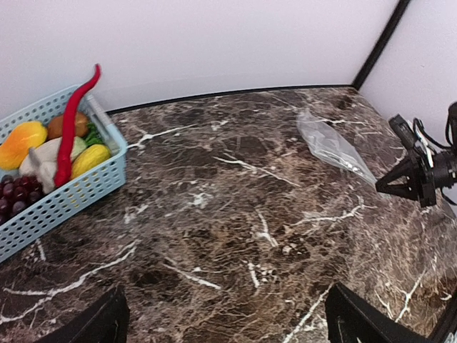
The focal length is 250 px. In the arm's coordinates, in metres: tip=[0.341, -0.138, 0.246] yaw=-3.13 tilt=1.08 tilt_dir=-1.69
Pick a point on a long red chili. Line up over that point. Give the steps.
Long red chili: at (62, 176)
Spot straight below the gripper: (187, 322)
Error right in the image ≈ -0.191 m
Error up in the image ≈ 0.159 m
Image right, in the arm's axes = (cos(yaw), sin(yaw)) = (cos(-3.13), sin(-3.13)) = (-1.000, -0.012)
Image up, in the arm's axes = (-sin(yaw), cos(yaw)) = (0.012, -1.000)
Move = error right × image right + error up × image up = -0.191 × (-1.000, -0.012) + 0.159 × (0.012, -1.000) = (0.193, -0.157) m
Target = tip + move = (0.341, -0.138) + (0.193, -0.157) = (0.534, -0.295) m
Length of the move = √(0.193² + (-0.157)²) = 0.249 m
Already lined up (within 0.02 m)? 0.249 ≥ 0.02, so no
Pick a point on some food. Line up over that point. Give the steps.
Food: at (29, 135)
Spot straight below the gripper: (187, 322)
Error right in the image ≈ -0.291 m
Error up in the image ≈ 0.230 m
Image right, in the arm's axes = (cos(yaw), sin(yaw)) = (cos(-3.13), sin(-3.13)) = (-1.000, -0.012)
Image up, in the arm's axes = (-sin(yaw), cos(yaw)) = (0.012, -1.000)
Move = error right × image right + error up × image up = -0.291 × (-1.000, -0.012) + 0.230 × (0.012, -1.000) = (0.294, -0.227) m
Target = tip + move = (0.341, -0.138) + (0.294, -0.227) = (0.635, -0.365) m
Length of the move = √(0.294² + (-0.227)²) = 0.371 m
Already lined up (within 0.02 m)? 0.371 ≥ 0.02, so no
